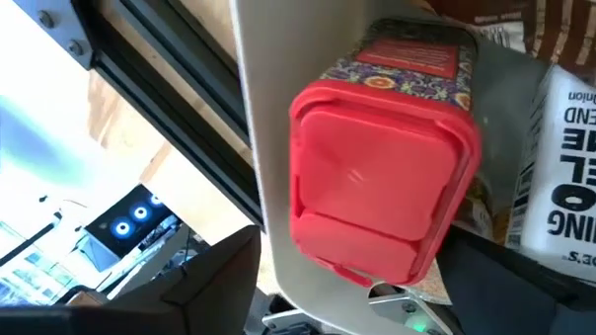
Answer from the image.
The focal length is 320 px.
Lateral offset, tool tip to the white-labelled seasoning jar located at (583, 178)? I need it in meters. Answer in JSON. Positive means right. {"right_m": 0.058}
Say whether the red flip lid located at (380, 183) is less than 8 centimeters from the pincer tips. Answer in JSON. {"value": true}
